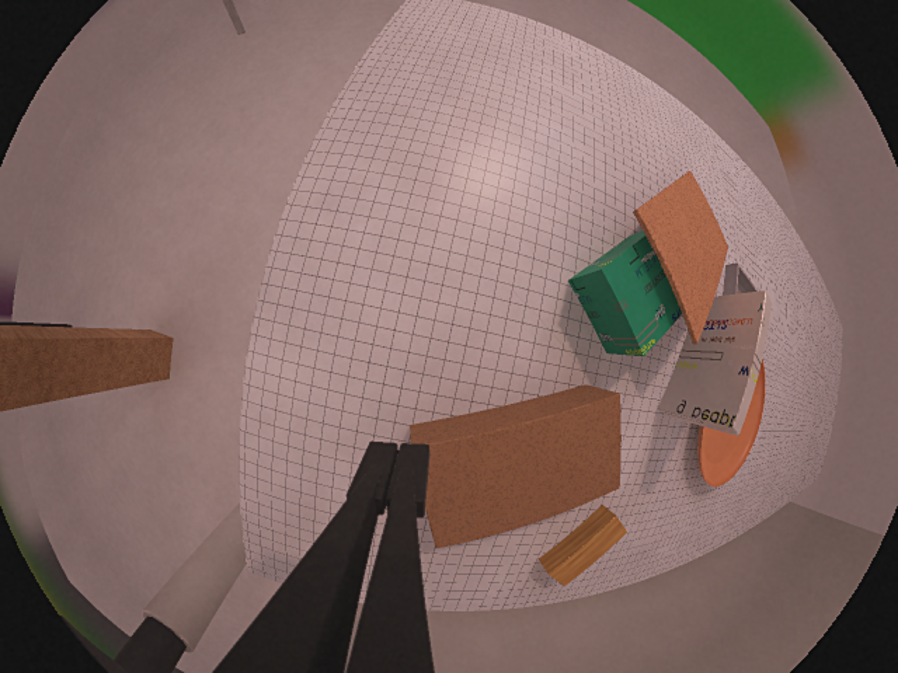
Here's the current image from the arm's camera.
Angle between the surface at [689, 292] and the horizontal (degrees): 14
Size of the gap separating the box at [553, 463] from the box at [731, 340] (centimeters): 8
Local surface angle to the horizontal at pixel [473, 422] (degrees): 90
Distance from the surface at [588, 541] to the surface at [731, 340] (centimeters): 20
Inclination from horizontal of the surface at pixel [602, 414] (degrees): 0
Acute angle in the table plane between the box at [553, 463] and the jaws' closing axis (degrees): 11
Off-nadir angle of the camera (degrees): 8
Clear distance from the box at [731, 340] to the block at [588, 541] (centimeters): 10
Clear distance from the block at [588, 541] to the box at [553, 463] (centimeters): 5
